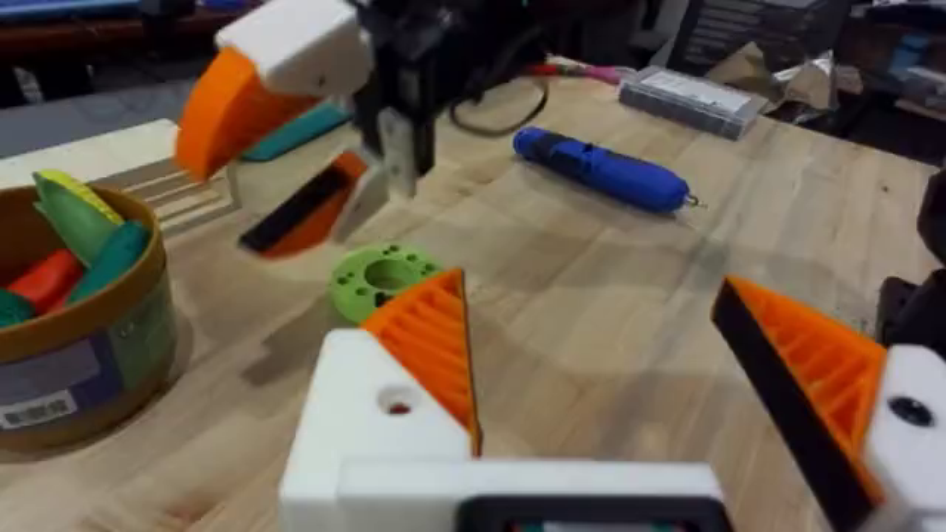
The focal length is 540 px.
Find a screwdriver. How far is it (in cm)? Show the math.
Pixel: (599, 164)
Edges: (514, 141), (703, 204)
Size in pixels = √((703 - 514)² + (204 - 141)²) = 199 px
True size ≈ 22.5 cm
Distance from the camera = focal length × true size / size in pixels = 540 × 22.5 / 199 = 61.1 cm
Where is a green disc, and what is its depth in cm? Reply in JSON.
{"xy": [386, 278], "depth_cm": 43.7}
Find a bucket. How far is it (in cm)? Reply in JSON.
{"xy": [89, 348], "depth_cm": 26.7}
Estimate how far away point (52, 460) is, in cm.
29.3
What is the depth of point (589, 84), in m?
0.90
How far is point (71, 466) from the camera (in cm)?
29.2
